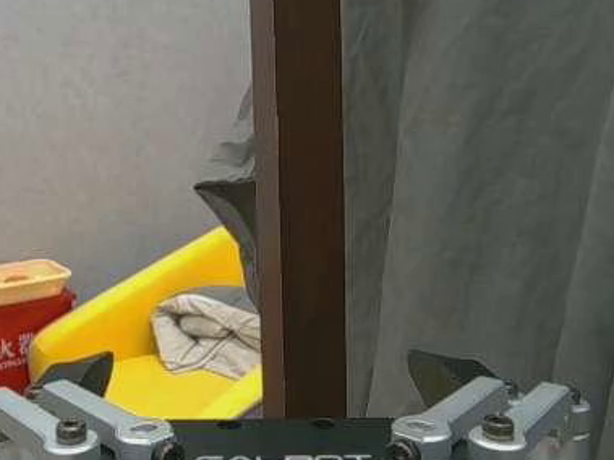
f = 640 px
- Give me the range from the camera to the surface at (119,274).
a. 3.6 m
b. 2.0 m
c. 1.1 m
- b
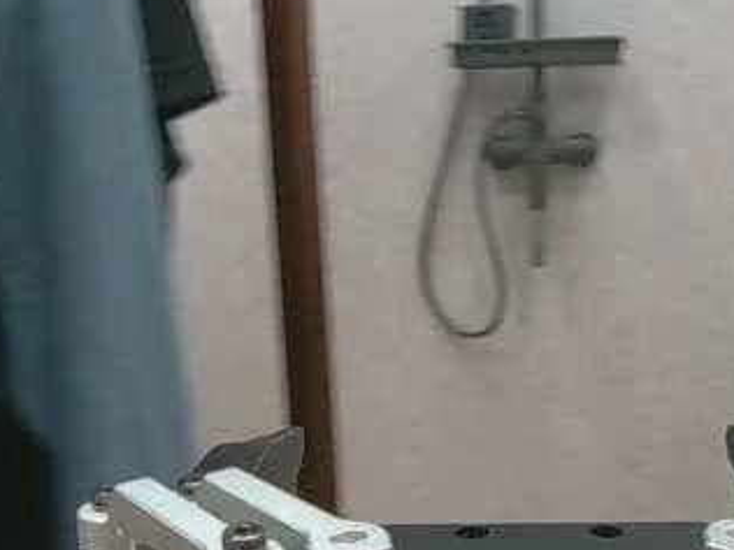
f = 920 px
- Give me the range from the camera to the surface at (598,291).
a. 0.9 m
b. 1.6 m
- b
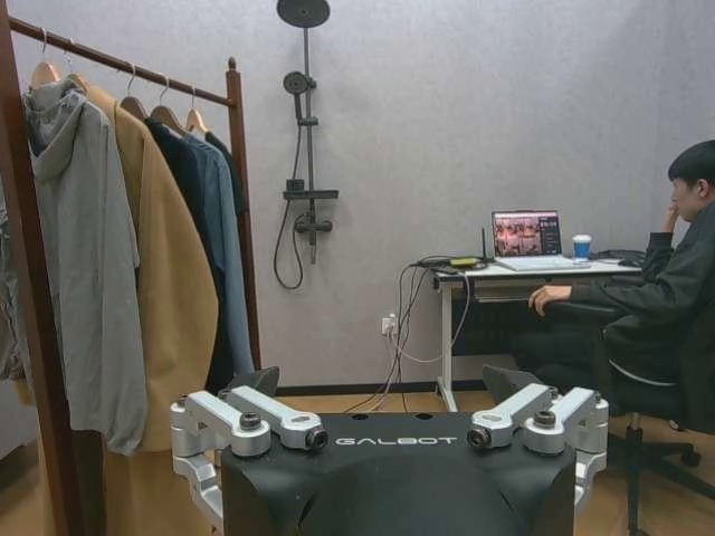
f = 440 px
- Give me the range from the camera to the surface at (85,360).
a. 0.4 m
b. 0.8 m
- b
